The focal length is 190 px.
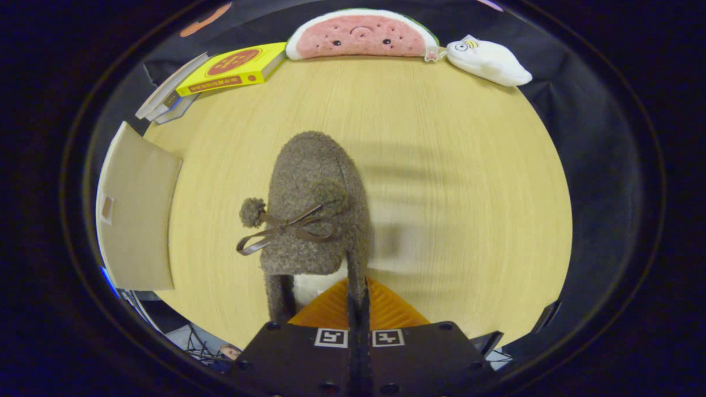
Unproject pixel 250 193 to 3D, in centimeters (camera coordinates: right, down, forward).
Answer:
(-12.4, -0.6, 20.2)

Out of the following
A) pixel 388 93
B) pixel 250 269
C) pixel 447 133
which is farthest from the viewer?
pixel 388 93

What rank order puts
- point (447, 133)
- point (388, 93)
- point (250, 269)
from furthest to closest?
point (388, 93) → point (447, 133) → point (250, 269)

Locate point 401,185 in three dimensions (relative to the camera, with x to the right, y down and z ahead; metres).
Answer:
(0.053, -0.017, 0.198)

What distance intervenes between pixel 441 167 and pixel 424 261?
124mm

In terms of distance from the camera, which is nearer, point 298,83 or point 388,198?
point 388,198

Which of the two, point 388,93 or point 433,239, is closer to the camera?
point 433,239

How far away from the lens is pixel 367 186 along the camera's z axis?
199 mm

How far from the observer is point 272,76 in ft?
0.884

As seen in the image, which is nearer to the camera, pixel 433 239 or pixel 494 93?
pixel 433 239

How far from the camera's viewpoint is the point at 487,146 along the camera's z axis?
0.207m

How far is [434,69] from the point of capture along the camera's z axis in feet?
0.857

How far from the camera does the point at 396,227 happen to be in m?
0.184

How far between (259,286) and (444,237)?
8.43 inches

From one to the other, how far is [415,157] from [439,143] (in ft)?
0.147

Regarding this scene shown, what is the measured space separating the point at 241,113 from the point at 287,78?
11.6cm

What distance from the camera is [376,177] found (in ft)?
0.661

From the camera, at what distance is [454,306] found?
6.12 inches

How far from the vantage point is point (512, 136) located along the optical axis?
8.44 inches

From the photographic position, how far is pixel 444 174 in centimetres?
19.9

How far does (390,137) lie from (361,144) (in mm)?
38

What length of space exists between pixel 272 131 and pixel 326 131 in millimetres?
80

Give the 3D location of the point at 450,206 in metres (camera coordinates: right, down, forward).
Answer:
(0.108, 0.010, 0.188)
